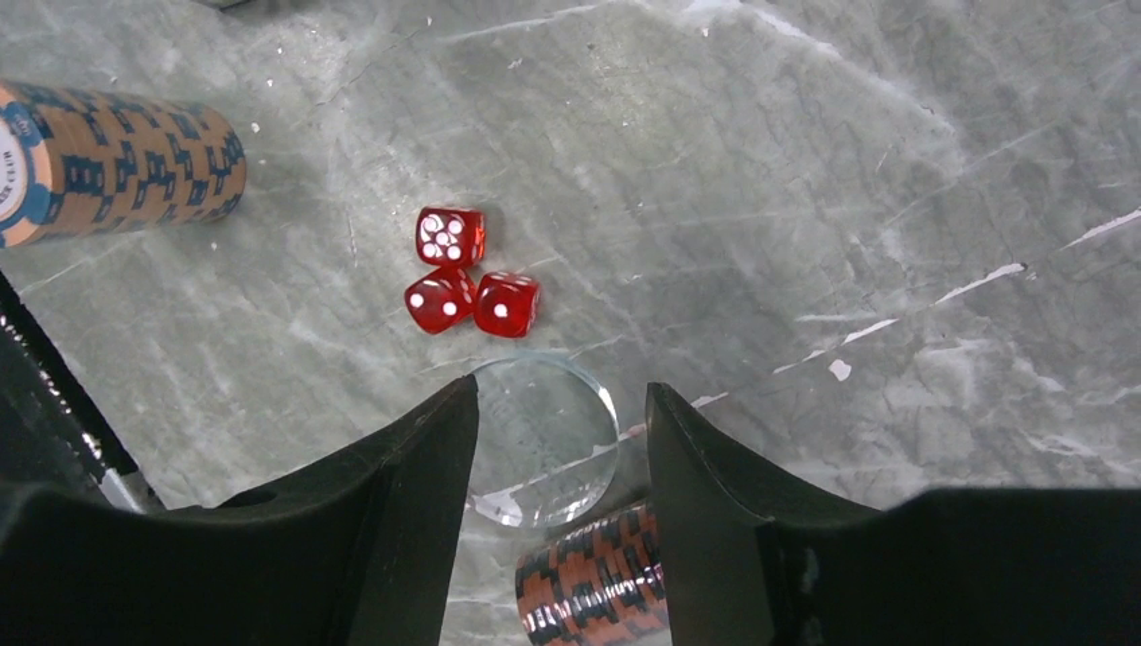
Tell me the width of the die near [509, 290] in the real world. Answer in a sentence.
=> That'd be about 1.9 cm.
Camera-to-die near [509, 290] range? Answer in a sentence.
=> The die near [509, 290] sits about 18.0 cm away.
